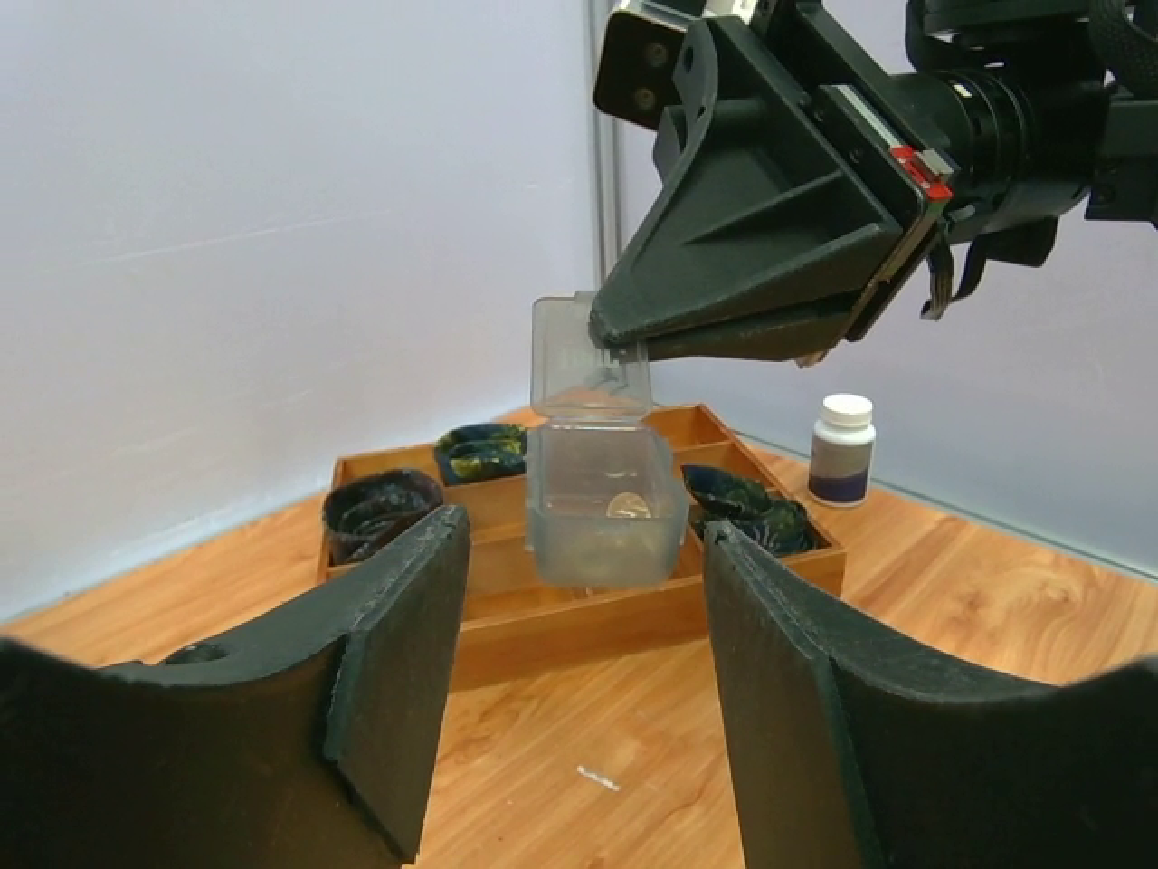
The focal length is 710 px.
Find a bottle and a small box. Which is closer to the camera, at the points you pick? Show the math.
Bottle: pixel (842, 433), depth ≈ 57.5 cm
Small box: pixel (605, 496), depth ≈ 13.7 cm
Depths: 13.7 < 57.5
Closer: small box
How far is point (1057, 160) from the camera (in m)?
0.227
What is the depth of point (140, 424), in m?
0.577
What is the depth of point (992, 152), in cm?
21.5
